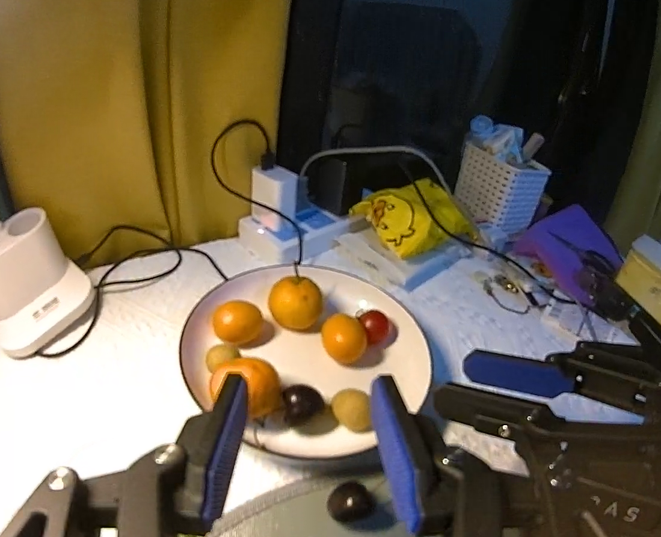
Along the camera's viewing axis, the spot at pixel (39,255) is 24.0 centimetres out.
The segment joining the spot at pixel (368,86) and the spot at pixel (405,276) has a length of 28.4 centimetres.
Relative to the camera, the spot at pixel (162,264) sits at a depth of 34.2 centimetres.
